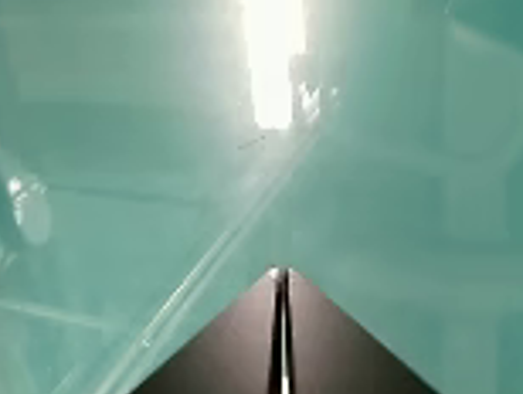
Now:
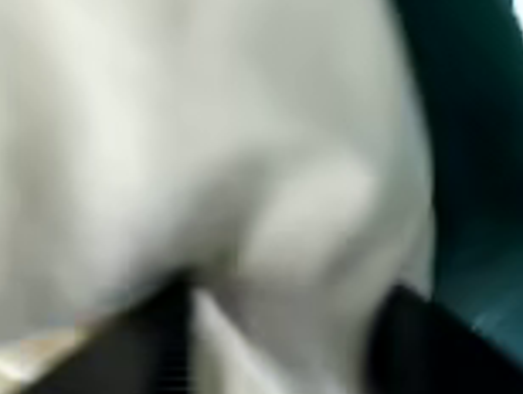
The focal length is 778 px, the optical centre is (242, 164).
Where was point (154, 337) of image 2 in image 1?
on the gripper
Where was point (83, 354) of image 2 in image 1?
on the gripper
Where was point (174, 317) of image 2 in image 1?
on the gripper
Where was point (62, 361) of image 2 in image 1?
on the gripper
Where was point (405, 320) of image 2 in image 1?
on the gripper
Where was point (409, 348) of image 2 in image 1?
on the gripper
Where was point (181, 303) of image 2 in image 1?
on the gripper
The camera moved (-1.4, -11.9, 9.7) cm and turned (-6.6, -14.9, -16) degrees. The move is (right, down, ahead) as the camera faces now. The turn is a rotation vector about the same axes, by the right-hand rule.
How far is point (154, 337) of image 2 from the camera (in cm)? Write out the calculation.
Same point in image 1: it moves with the camera, so can't triangulate
Estimated depth ≈ 12.7 cm
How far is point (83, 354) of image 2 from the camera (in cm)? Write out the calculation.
Same point in image 1: it moves with the camera, so can't triangulate
Estimated depth ≈ 12.0 cm
